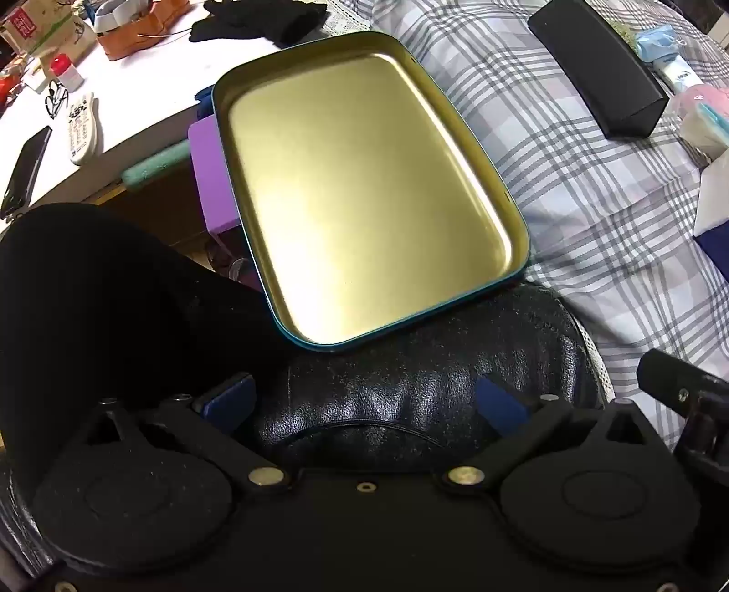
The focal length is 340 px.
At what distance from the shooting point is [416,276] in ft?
0.830

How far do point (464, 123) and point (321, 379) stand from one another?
0.236 m

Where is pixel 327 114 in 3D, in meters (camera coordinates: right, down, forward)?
(-0.038, -0.173, 0.285)

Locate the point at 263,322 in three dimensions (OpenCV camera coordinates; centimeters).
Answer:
(-6.7, 1.5, 21.0)

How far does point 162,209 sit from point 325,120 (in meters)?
0.344

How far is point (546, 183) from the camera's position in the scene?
0.226 meters

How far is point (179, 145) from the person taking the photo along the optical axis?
347mm

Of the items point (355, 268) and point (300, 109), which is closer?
point (355, 268)

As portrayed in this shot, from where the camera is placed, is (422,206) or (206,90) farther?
(206,90)

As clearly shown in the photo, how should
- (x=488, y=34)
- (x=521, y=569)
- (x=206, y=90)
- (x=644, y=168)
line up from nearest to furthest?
(x=521, y=569) < (x=644, y=168) < (x=488, y=34) < (x=206, y=90)

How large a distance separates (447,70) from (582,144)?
143 millimetres

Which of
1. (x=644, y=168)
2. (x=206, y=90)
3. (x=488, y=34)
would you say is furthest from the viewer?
(x=206, y=90)

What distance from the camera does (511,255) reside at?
25.7 centimetres

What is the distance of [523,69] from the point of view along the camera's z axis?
0.745 ft

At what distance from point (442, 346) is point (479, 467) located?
14.9 cm

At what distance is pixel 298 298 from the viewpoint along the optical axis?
0.246 meters

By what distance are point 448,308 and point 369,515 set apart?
0.183 metres

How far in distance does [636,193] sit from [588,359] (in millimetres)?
139

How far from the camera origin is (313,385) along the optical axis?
0.207 metres

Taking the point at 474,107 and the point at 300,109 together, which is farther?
the point at 300,109

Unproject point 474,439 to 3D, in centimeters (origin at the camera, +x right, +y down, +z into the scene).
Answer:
(6.4, 8.4, 18.5)

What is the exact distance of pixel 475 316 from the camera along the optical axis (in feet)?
0.731

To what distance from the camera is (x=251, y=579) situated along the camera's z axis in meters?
0.035
